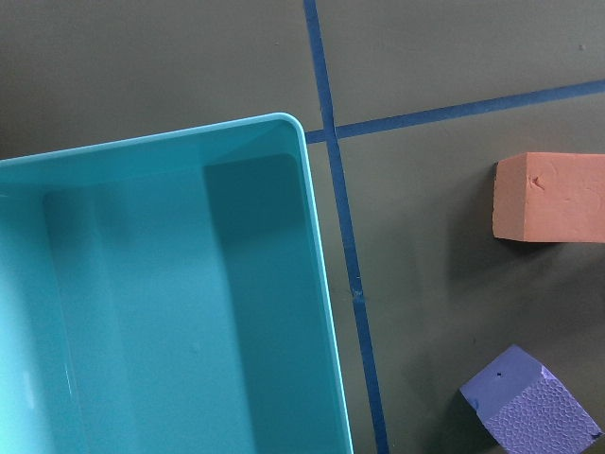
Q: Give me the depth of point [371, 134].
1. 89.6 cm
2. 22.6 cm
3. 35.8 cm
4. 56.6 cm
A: 3
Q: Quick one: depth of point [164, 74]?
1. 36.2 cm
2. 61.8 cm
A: 1
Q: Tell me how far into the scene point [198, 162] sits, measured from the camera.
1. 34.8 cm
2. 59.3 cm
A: 1
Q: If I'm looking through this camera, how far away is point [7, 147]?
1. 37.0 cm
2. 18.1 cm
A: 1
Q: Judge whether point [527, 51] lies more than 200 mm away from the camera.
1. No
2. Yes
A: 2
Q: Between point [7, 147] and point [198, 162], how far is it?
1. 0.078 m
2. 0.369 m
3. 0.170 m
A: 3
